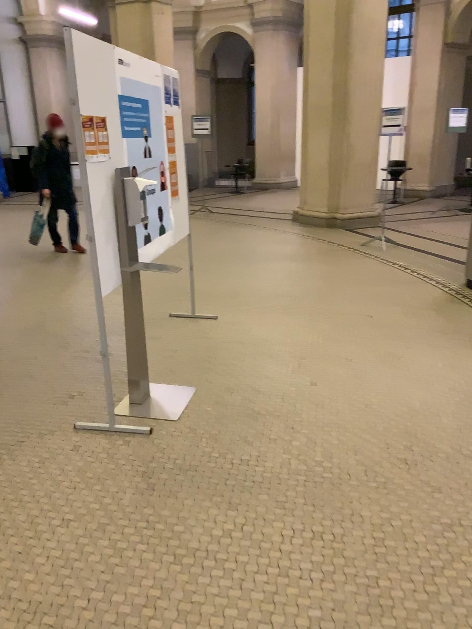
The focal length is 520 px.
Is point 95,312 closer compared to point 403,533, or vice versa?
point 403,533

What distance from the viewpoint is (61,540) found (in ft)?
6.70

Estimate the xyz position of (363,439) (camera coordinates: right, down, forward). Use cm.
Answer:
(66, 68, 267)

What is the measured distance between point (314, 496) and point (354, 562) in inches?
15.2

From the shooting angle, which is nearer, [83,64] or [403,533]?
[403,533]

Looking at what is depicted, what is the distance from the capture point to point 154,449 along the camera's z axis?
2.62m

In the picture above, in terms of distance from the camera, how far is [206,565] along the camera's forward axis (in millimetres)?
1915

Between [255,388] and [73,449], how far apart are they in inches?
44.9

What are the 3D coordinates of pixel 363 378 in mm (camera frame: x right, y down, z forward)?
(819, 450, 3318)

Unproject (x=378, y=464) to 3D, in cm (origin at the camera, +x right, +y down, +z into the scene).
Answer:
(68, 74, 247)

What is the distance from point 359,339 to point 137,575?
2.52m

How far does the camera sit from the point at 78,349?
388cm

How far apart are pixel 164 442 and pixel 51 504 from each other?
0.63m

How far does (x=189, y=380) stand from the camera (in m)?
3.35

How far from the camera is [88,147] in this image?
2451mm

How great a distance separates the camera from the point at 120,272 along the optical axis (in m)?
2.79

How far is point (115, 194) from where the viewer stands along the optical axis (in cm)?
265

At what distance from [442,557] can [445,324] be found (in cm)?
263

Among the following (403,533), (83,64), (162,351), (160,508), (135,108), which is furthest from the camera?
(162,351)

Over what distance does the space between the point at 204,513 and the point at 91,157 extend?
169 cm

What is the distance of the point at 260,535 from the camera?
2.06 metres

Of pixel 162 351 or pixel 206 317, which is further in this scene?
pixel 206 317

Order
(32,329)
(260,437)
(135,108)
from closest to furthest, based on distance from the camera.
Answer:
1. (260,437)
2. (135,108)
3. (32,329)
